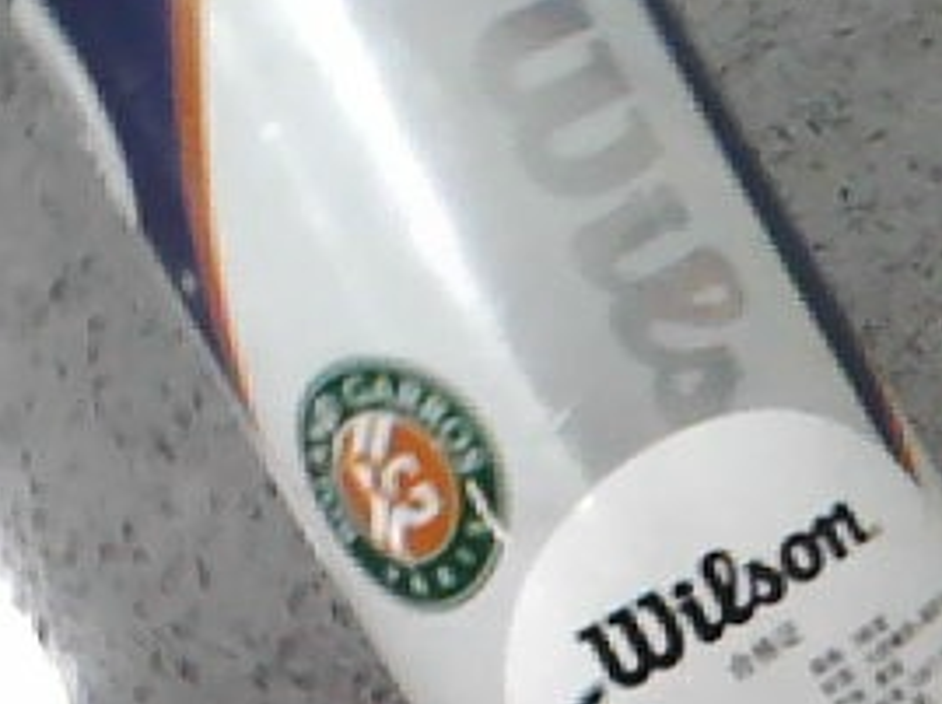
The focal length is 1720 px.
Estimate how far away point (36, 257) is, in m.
0.254
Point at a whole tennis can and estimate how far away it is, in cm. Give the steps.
Pixel: (579, 432)
Opposite edges: (344, 586), (832, 302)
Size in pixels = sqrt((832 - 344)^2 + (586 - 302)^2) = 565 px
Actual size ≈ 6.4 cm
Depth = focal length * actual size / size in pixels = 1720 * 6.4 / 565 = 19.5 cm
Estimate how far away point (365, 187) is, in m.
0.177
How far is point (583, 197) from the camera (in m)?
0.178
